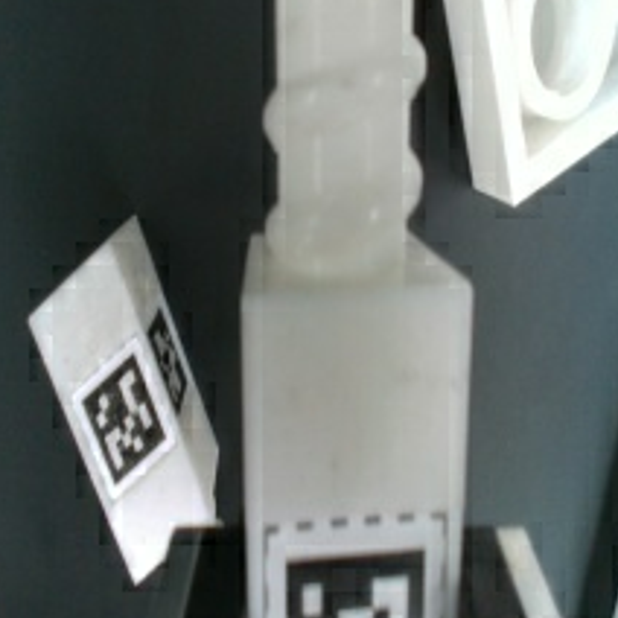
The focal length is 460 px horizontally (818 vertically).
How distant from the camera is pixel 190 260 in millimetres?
179

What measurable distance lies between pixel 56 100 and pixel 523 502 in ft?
0.695

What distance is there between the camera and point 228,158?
17.5 cm

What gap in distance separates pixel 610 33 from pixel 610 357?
84 millimetres

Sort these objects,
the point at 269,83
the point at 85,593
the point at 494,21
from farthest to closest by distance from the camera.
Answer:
the point at 85,593 > the point at 269,83 > the point at 494,21

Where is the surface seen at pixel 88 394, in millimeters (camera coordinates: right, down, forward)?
(-73, 16, 154)

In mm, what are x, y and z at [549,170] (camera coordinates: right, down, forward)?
(82, -27, 157)

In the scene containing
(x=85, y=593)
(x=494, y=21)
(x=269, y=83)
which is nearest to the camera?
(x=494, y=21)

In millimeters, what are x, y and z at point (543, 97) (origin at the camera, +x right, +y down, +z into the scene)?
(80, -41, 157)

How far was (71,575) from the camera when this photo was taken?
19.3 centimetres

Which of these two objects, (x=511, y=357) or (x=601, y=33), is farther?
(x=511, y=357)

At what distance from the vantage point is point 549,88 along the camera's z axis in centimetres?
16.4

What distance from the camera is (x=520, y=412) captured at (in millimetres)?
201

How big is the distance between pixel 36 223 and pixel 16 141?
1.7 centimetres

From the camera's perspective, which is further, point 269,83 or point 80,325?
point 269,83

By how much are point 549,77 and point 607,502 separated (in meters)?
0.119

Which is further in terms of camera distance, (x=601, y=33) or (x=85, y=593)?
(x=85, y=593)

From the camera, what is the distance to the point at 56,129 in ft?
0.551

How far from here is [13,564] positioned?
190 mm

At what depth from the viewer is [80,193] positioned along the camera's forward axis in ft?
0.564

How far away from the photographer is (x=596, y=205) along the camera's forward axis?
0.190 meters

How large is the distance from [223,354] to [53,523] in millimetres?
79

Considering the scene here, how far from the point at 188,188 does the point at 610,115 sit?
0.499ft
